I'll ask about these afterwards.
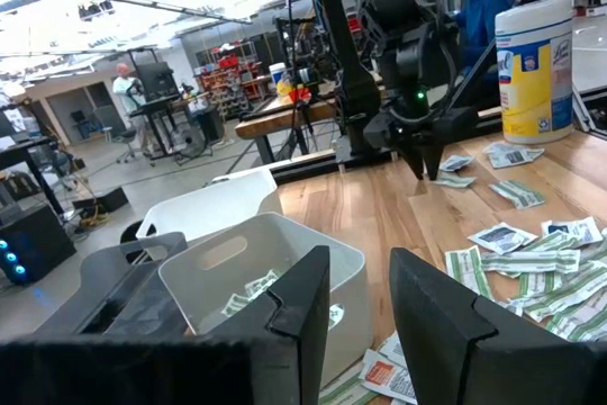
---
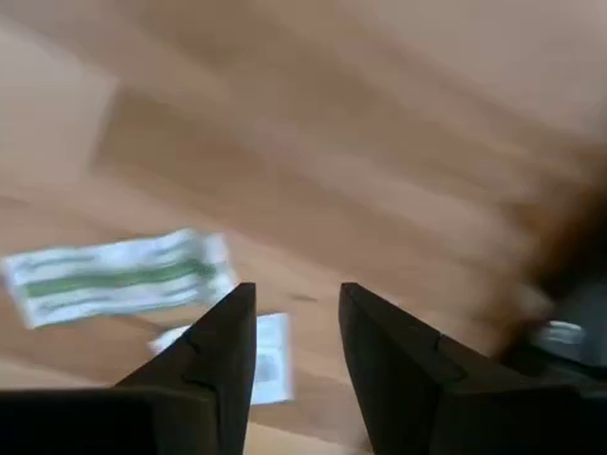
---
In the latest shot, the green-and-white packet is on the left.
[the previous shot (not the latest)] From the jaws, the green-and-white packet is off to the right as seen in the photo.
